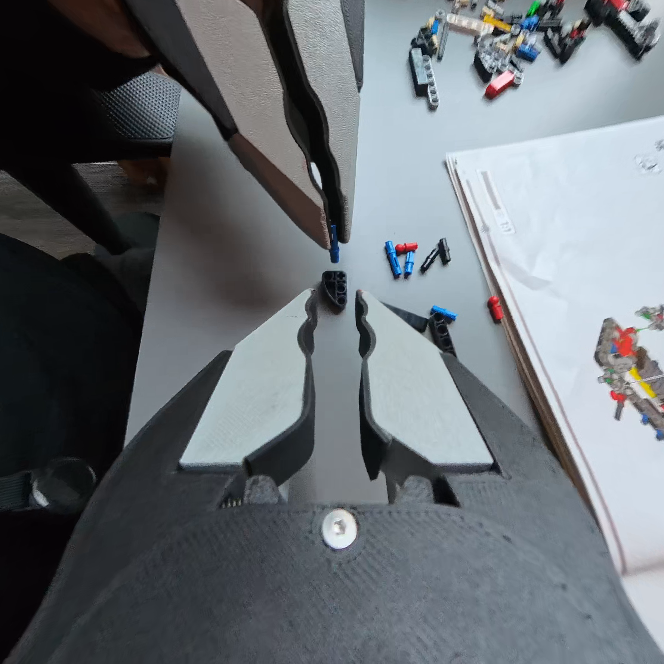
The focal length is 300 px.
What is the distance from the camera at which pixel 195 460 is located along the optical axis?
66 millimetres

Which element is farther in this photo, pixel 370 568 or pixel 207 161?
pixel 207 161

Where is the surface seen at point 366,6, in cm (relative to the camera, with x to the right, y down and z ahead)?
(3.0, -27.7, 24.4)

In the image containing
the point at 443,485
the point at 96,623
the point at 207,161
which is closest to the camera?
the point at 96,623

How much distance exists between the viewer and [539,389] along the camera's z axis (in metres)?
0.17

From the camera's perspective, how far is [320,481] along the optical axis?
171 mm

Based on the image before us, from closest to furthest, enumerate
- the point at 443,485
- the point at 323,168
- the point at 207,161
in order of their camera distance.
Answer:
the point at 443,485 → the point at 323,168 → the point at 207,161

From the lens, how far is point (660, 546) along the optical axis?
0.15 metres

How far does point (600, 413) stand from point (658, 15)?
349 mm

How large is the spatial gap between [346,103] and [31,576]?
0.927ft

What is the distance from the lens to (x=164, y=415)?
0.248ft

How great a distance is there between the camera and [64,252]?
0.95m

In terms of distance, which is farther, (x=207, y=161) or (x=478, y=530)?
(x=207, y=161)

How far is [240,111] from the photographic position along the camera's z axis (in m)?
0.11

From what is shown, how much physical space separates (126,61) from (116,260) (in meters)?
0.20

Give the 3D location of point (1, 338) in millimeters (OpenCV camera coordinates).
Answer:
(-190, 3, 178)

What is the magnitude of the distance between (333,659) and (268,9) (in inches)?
7.90

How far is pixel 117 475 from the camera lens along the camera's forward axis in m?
0.06

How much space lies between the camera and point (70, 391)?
0.20 metres

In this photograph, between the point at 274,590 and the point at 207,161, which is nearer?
the point at 274,590

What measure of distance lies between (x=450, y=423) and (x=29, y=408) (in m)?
0.23

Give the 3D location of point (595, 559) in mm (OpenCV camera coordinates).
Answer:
(44, 37, 50)

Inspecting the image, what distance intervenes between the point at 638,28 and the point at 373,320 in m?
0.37
